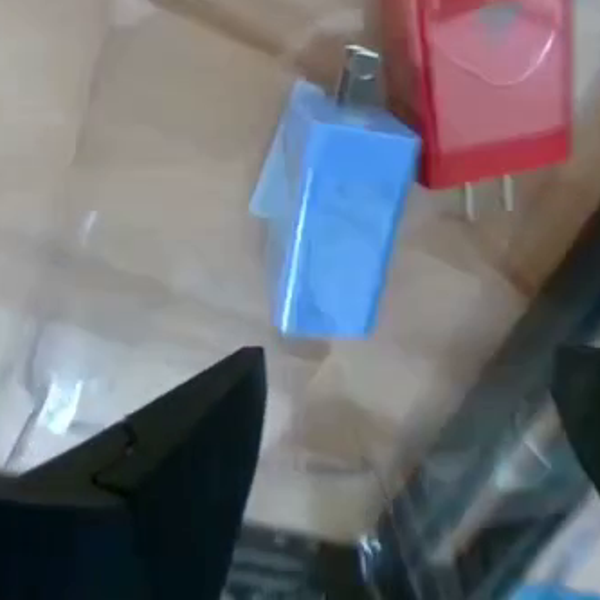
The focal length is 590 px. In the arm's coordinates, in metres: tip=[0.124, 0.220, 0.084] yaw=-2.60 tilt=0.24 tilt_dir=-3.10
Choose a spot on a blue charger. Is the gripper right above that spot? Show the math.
Blue charger: pixel (337, 175)
Spot straight below the gripper: (366, 265)
Offset right in the image ≈ -0.008 m
Offset up in the image ≈ 0.024 m
Image right, in the arm's axes = (cos(yaw), sin(yaw)) = (cos(-2.60), sin(-2.60)) = (-0.857, -0.516)
Image up, in the arm's axes = (-sin(yaw), cos(yaw)) = (0.516, -0.857)
Move = offset right · image right + offset up · image up = -0.008 · (-0.857, -0.516) + 0.024 · (0.516, -0.857) = (0.019, -0.016) m
New position = tip + move = (0.124, 0.220) + (0.019, -0.016) = (0.143, 0.204) m
Distance to move = √(0.019² + (-0.016)²) = 0.025 m
Lined up (within 0.02 m)? 0.025 ≥ 0.02, so no
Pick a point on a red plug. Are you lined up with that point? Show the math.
Red plug: pixel (478, 20)
Spot straight below the gripper: (366, 265)
Offset right in the image ≈ 0.035 m
Offset up in the image ≈ 0.056 m
Image right, in the arm's axes = (cos(yaw), sin(yaw)) = (cos(-2.60), sin(-2.60)) = (-0.857, -0.516)
Image up, in the arm's axes = (-sin(yaw), cos(yaw)) = (0.516, -0.857)
Move = offset right · image right + offset up · image up = 0.035 · (-0.857, -0.516) + 0.056 · (0.516, -0.857) = (-0.001, -0.066) m
New position = tip + move = (0.124, 0.220) + (-0.001, -0.066) = (0.123, 0.154) m
Distance to move = √((-0.001)² + (-0.066)²) = 0.066 m
Lined up (within 0.02 m)? 0.066 ≥ 0.02, so no
